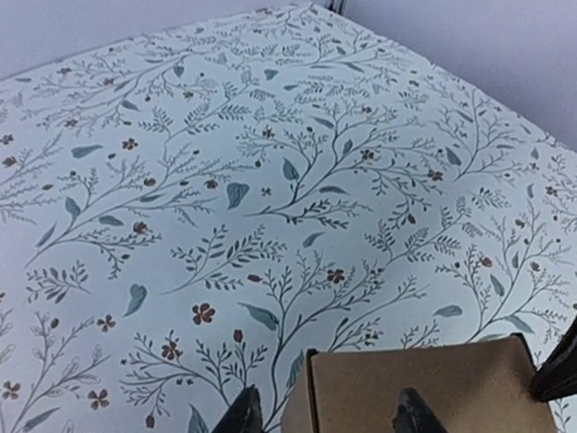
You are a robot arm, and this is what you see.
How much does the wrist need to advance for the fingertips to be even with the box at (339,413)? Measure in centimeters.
3.5
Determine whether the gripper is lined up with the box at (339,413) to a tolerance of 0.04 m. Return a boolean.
False
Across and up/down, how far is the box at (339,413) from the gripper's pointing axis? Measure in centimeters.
right: 0.3; down: 5.2
